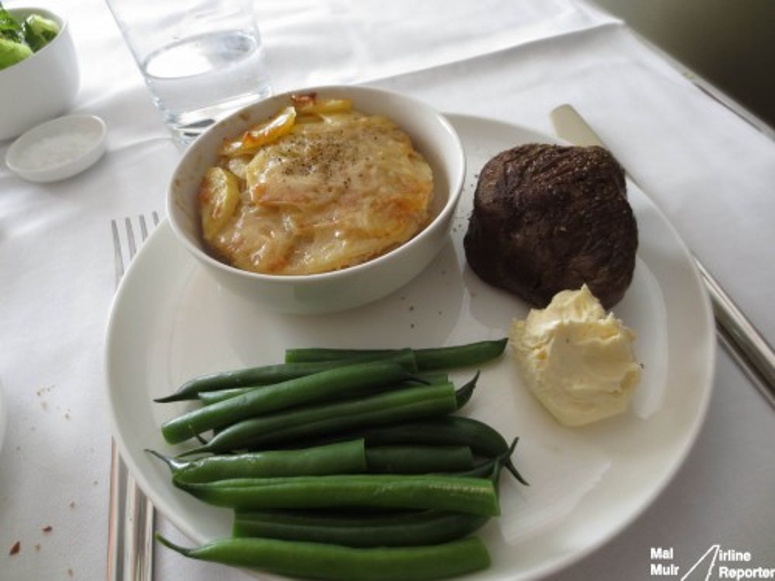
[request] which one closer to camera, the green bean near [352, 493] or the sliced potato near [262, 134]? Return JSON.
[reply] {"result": "green bean"}
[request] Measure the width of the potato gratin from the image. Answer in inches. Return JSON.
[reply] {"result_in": 3.9}
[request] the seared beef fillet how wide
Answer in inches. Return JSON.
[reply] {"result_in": 2.6}
